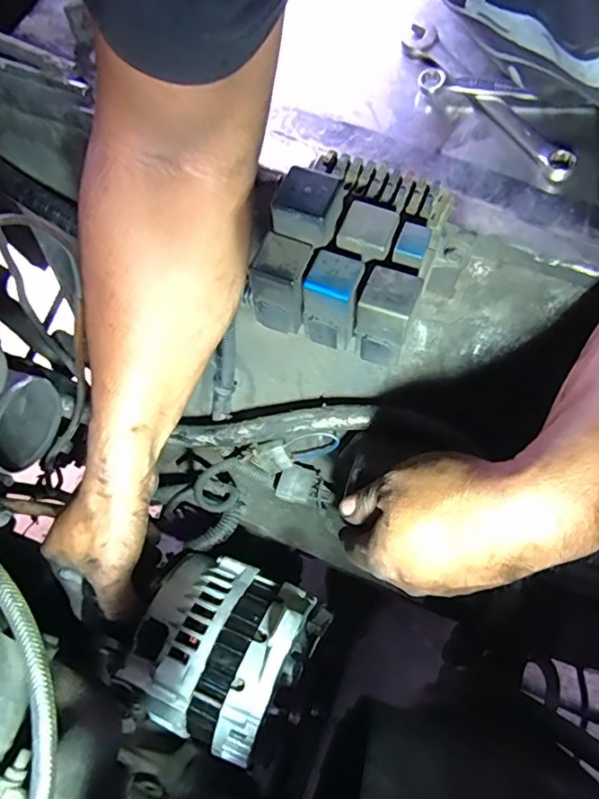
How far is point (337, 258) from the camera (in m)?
0.266
